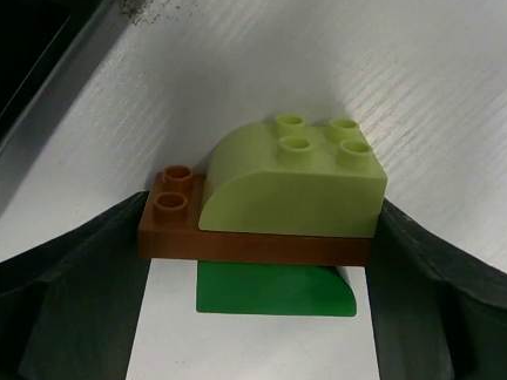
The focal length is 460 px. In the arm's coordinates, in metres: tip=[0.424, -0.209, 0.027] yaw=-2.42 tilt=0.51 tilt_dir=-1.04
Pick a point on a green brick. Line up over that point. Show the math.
Green brick: at (271, 290)
Going straight down, the gripper lands at: (255, 204)
Gap right in the image ~ 0.003 m
Gap up in the image ~ -0.012 m
Image right, in the arm's axes = (cos(yaw), sin(yaw)) = (cos(-2.42), sin(-2.42)) = (-0.751, -0.661)
Image up, in the arm's axes = (-sin(yaw), cos(yaw)) = (0.661, -0.751)
Move = gap right * image right + gap up * image up = 0.003 * (-0.751, -0.661) + (-0.012) * (0.661, -0.751) = (-0.010, 0.007) m
Target = tip + move = (0.424, -0.209) + (-0.010, 0.007) = (0.414, -0.202) m
Distance to move = sqrt((-0.010)**2 + 0.007**2) = 0.012 m
Lined up already (within 0.02 m)? 0.012 < 0.02, so yes
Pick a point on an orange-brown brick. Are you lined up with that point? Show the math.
Orange-brown brick: at (171, 217)
Going straight down, the gripper lands at: (255, 204)
Gap right in the image ~ -0.023 m
Gap up in the image ~ 0.011 m (measured in the arm's xy plane; from this camera angle, the point appears below the landing spot)
Image right, in the arm's axes = (cos(yaw), sin(yaw)) = (cos(-2.42), sin(-2.42)) = (-0.751, -0.661)
Image up, in the arm's axes = (-sin(yaw), cos(yaw)) = (0.661, -0.751)
Move = gap right * image right + gap up * image up = -0.023 * (-0.751, -0.661) + 0.011 * (0.661, -0.751) = (0.025, 0.007) m
Target = tip + move = (0.424, -0.209) + (0.025, 0.007) = (0.449, -0.202) m
Distance to move = sqrt(0.025**2 + 0.007**2) = 0.026 m
Lined up (within 0.02 m)? 0.026 >= 0.02, so no
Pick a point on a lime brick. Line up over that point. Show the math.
Lime brick: at (295, 175)
Going straight down, the gripper lands at: (255, 204)
Gap right in the image ~ 0.008 m
Gap up in the image ~ 0.025 m
Image right, in the arm's axes = (cos(yaw), sin(yaw)) = (cos(-2.42), sin(-2.42)) = (-0.751, -0.661)
Image up, in the arm's axes = (-sin(yaw), cos(yaw)) = (0.661, -0.751)
Move = gap right * image right + gap up * image up = 0.008 * (-0.751, -0.661) + 0.025 * (0.661, -0.751) = (0.011, -0.024) m
Target = tip + move = (0.424, -0.209) + (0.011, -0.024) = (0.435, -0.233) m
Distance to move = sqrt(0.011**2 + (-0.024)**2) = 0.026 m
Lined up already (within 0.02 m)? 0.026 >= 0.02, so no
